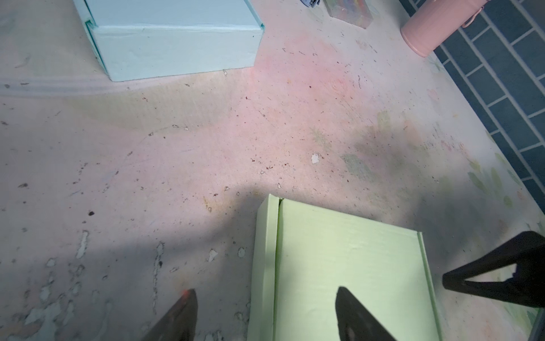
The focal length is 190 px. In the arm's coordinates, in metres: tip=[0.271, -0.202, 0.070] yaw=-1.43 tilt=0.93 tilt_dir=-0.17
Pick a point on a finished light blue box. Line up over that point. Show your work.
Finished light blue box: pixel (150, 38)
Where the gripper would land: (232, 289)
Offset right in the picture ≈ -0.087 m
Offset up in the picture ≈ 0.175 m
Picture right, in the arm's axes = (cos(yaw), sin(yaw)) = (cos(-1.43), sin(-1.43)) = (0.140, -0.990)
Picture up, in the arm's axes = (-sin(yaw), cos(yaw)) = (0.990, 0.140)
Move = offset right × picture right + offset up × picture up = -0.087 × (0.140, -0.990) + 0.175 × (0.990, 0.140) = (0.161, 0.111) m
Goal = tip + move = (0.271, -0.202) + (0.161, 0.111) = (0.432, -0.091) m
Distance to move = √(0.161² + 0.111²) = 0.196 m
Already lined up (within 0.02 m)? 0.196 ≥ 0.02, so no
